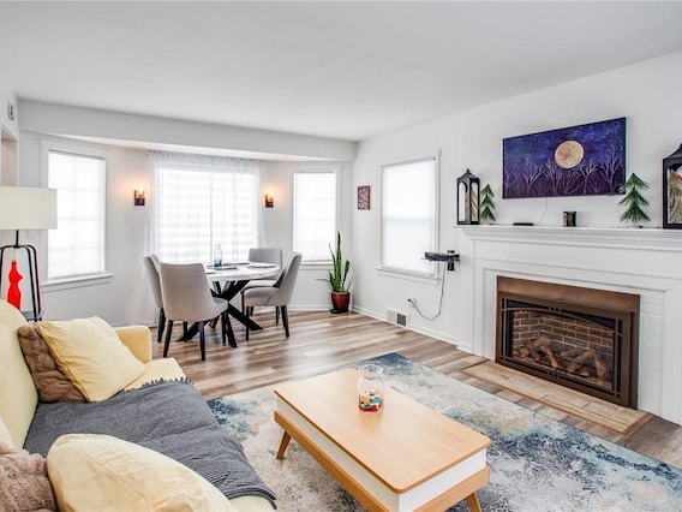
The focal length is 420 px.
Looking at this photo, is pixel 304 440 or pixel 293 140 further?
pixel 293 140

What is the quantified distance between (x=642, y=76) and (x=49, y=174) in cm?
557

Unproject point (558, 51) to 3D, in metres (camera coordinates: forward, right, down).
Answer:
(2.93, 1.50, -1.41)

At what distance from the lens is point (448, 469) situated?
1721mm

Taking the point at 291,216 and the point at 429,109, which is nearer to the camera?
the point at 429,109

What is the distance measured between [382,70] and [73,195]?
12.4 ft

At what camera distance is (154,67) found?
3.23m

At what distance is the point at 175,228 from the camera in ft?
18.2

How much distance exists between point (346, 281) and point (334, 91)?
128 inches

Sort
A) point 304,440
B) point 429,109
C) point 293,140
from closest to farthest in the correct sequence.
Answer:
point 304,440 → point 429,109 → point 293,140

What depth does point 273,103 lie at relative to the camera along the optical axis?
4219 millimetres

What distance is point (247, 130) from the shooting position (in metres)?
5.34

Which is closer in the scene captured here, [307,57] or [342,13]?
[342,13]

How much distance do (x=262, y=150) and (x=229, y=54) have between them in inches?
97.8

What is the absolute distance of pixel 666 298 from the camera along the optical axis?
2.98 metres

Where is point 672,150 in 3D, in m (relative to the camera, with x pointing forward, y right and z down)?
(2.96, 2.30, -0.73)

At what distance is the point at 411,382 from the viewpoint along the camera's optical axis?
3.55 metres

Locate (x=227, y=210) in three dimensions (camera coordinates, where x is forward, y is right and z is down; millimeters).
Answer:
(5939, -1597, -633)

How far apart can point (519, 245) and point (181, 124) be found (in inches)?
153

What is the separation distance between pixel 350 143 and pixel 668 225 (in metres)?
4.21

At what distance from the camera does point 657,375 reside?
303cm

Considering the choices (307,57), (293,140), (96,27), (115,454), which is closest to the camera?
(115,454)

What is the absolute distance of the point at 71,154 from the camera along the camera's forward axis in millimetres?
4723
